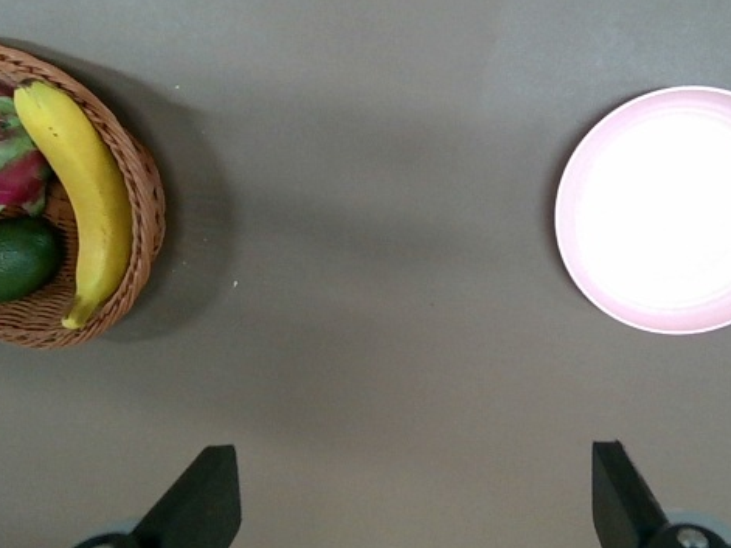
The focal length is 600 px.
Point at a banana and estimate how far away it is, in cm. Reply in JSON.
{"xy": [84, 163], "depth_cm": 45.6}
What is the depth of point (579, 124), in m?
0.484
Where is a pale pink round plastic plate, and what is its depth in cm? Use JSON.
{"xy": [688, 202], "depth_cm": 47.7}
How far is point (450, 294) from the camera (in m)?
0.528
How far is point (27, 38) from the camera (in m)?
0.521
